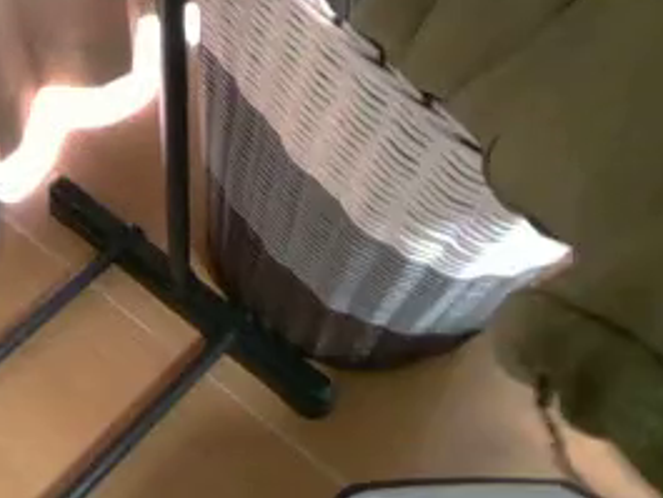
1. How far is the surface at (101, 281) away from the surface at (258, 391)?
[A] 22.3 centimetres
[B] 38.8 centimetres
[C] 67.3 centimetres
A
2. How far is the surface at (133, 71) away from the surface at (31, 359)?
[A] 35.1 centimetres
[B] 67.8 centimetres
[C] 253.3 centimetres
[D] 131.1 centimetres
A
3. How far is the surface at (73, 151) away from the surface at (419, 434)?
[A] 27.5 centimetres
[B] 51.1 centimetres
B
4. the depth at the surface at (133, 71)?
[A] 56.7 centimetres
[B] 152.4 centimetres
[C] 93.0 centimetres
C
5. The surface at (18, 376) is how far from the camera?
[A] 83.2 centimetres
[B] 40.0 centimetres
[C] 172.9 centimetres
A
